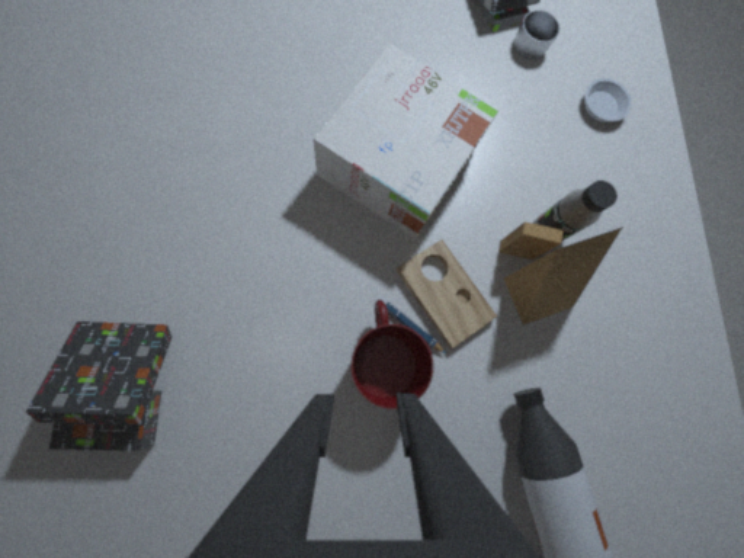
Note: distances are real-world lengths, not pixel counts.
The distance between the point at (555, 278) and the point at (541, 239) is 0.048m.
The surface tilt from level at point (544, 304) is 65°.
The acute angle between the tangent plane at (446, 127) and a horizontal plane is 0°.
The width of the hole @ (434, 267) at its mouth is 0.033m.
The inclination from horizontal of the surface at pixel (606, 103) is 1°.
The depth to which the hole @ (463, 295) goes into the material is 0.009m.
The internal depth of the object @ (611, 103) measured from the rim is 0.012m.
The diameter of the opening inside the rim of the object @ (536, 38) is 0.048m.
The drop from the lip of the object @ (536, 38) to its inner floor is 0.033m.
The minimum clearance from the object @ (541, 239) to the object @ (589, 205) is 0.011m.
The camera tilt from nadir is 13°.
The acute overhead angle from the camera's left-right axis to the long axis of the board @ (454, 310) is 56°.
